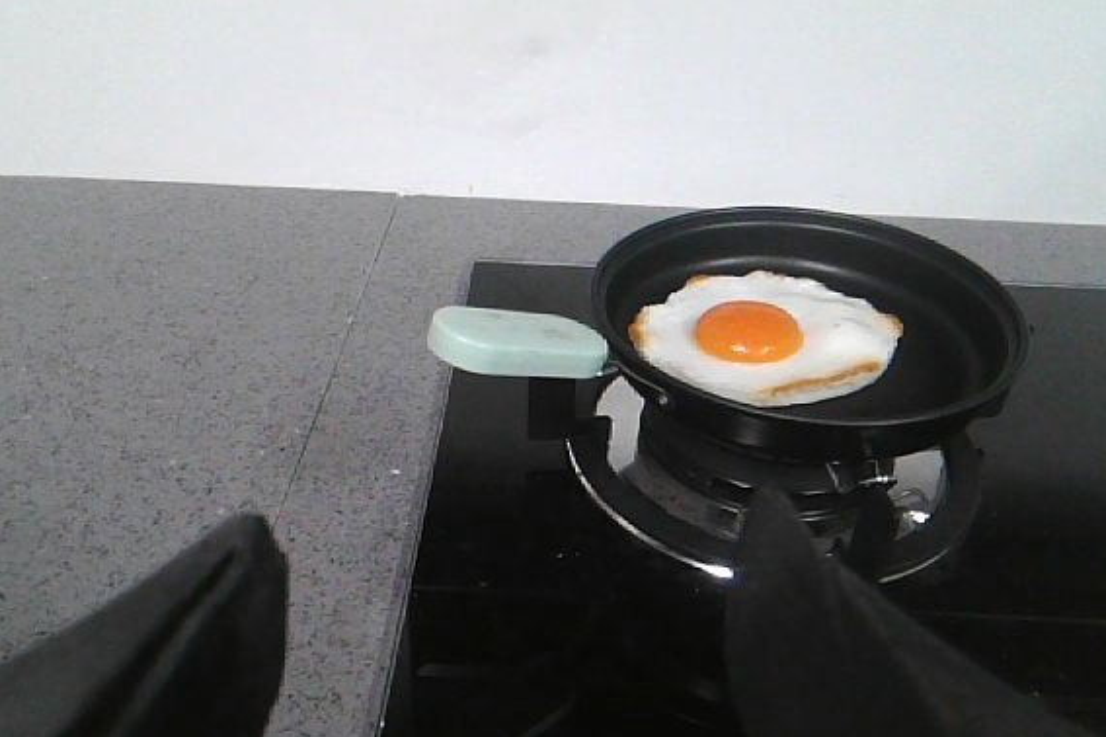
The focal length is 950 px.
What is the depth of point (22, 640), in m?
0.341
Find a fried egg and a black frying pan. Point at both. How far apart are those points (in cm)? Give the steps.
Fried egg: pixel (763, 332), depth ≈ 38.0 cm
Black frying pan: pixel (968, 330), depth ≈ 39.0 cm
Gap in the image plane ≈ 8.5 cm
Depth gap = 39.0 − 38.0 = 1.0 cm
Straight-line distance = √(gap in the image plane² + depth gap²) = √(8.5² + 1.0²) = 8.6 cm
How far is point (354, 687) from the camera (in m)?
0.328
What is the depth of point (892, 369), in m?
0.386
